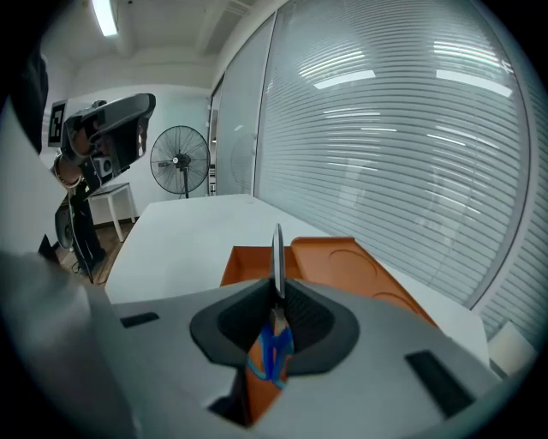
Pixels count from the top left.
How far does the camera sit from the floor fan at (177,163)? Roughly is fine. 126 centimetres
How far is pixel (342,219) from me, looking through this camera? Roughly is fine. 44 centimetres
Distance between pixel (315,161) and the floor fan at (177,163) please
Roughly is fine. 160 centimetres
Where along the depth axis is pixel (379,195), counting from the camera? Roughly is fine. 33 centimetres
